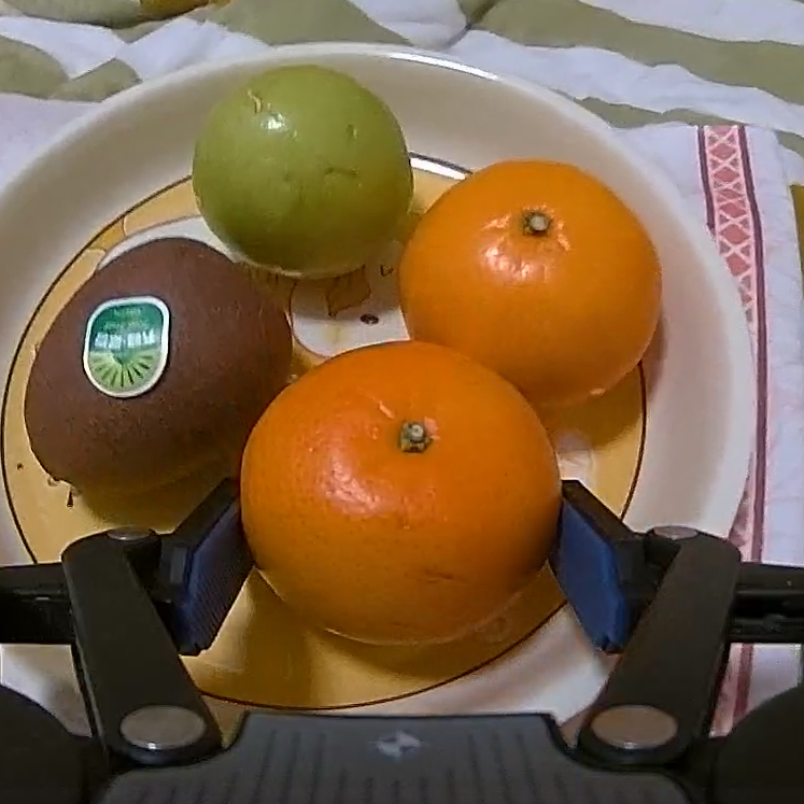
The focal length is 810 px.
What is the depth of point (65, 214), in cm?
21.6
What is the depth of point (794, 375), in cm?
19.5
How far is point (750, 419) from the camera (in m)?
0.157
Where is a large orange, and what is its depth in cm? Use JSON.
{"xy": [398, 480], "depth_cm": 11.4}
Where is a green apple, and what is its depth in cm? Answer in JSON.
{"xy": [304, 174], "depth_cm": 18.4}
